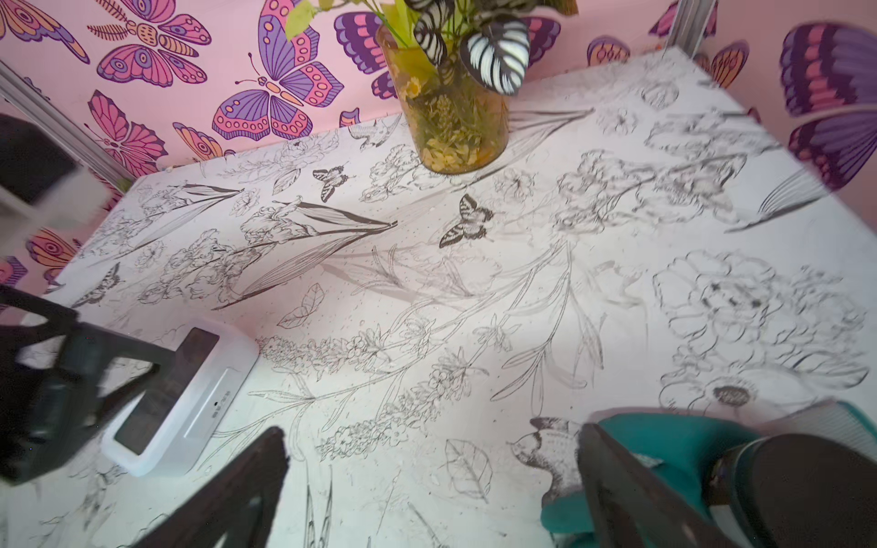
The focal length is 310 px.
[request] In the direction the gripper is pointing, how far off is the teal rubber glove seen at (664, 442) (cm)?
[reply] 8
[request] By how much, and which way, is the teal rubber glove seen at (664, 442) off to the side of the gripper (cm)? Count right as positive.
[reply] 16
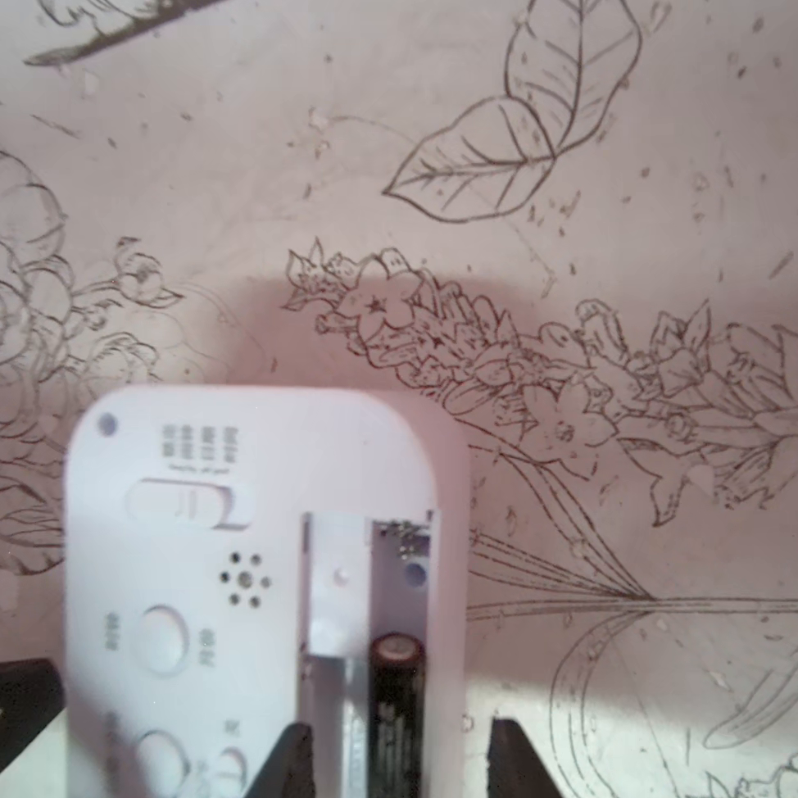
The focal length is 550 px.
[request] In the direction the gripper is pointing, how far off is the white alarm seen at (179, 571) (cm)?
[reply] 2
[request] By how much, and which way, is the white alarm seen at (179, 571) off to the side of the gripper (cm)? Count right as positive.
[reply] -4
